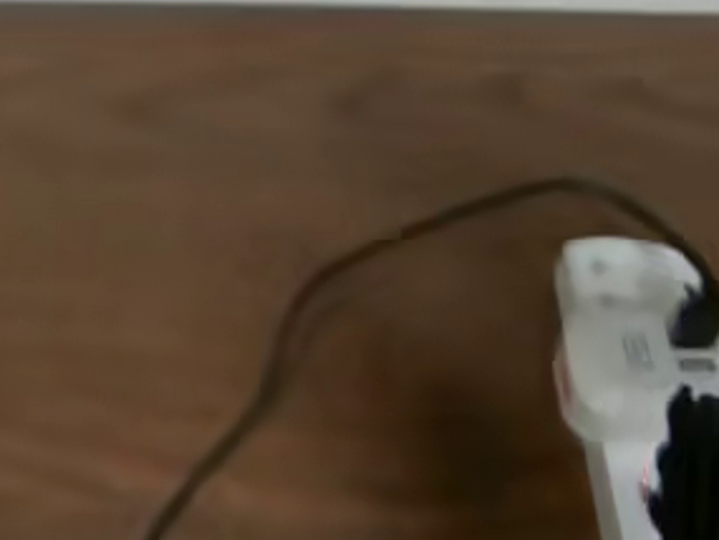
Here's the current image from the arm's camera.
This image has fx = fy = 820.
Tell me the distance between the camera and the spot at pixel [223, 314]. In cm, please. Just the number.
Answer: 40.9
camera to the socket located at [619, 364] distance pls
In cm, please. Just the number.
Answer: 34.1
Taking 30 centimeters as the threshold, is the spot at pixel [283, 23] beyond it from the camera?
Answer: Yes.
